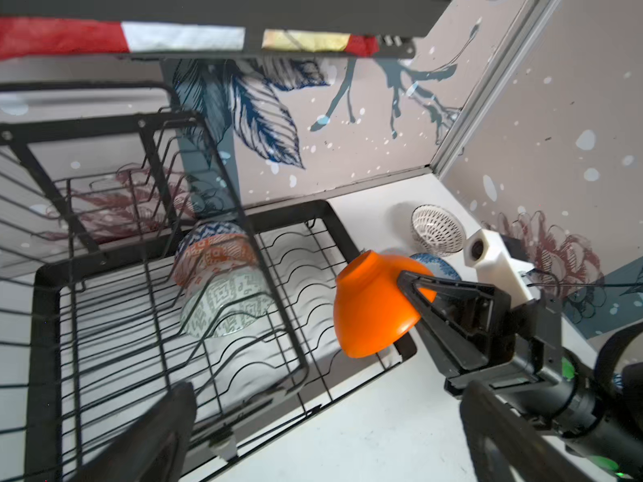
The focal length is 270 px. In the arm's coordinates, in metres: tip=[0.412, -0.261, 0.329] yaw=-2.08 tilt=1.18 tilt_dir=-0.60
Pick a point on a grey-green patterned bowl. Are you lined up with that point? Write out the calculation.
Grey-green patterned bowl: at (244, 312)
Going straight down, the gripper lands at: (267, 460)
Error right in the image ~ -0.055 m
Error up in the image ~ 0.160 m
Image right, in the arm's axes = (cos(yaw), sin(yaw)) = (cos(-2.08), sin(-2.08)) = (-0.487, -0.873)
Image up, in the arm's axes = (-sin(yaw), cos(yaw)) = (0.873, -0.487)
Move = error right * image right + error up * image up = -0.055 * (-0.487, -0.873) + 0.160 * (0.873, -0.487) = (0.166, -0.030) m
Target = tip + move = (0.412, -0.261) + (0.166, -0.030) = (0.578, -0.291) m
Distance to move = sqrt(0.166**2 + (-0.030)**2) = 0.169 m
Lined up (within 0.02 m)? 0.169 >= 0.02, so no
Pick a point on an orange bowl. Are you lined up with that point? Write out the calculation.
Orange bowl: at (374, 314)
Going straight down, the gripper lands at: (267, 460)
Error right in the image ~ 0.065 m
Error up in the image ~ 0.079 m
Image right, in the arm's axes = (cos(yaw), sin(yaw)) = (cos(-2.08), sin(-2.08)) = (-0.487, -0.873)
Image up, in the arm's axes = (-sin(yaw), cos(yaw)) = (0.873, -0.487)
Move = error right * image right + error up * image up = 0.065 * (-0.487, -0.873) + 0.079 * (0.873, -0.487) = (0.037, -0.095) m
Target = tip + move = (0.412, -0.261) + (0.037, -0.095) = (0.449, -0.356) m
Distance to move = sqrt(0.037**2 + (-0.095)**2) = 0.102 m
Lined up (within 0.02 m)? 0.102 >= 0.02, so no
